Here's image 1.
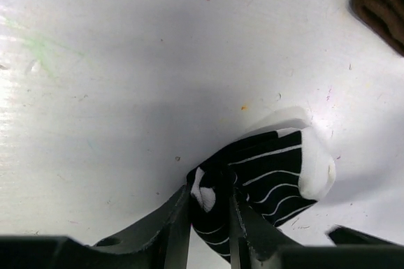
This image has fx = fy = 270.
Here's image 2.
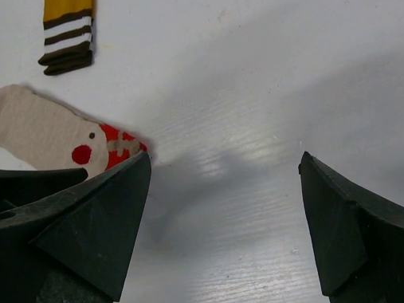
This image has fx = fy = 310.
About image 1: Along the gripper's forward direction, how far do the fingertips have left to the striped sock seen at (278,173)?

1.2 cm

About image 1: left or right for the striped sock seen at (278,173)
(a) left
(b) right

b

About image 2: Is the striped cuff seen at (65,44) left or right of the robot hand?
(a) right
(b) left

b

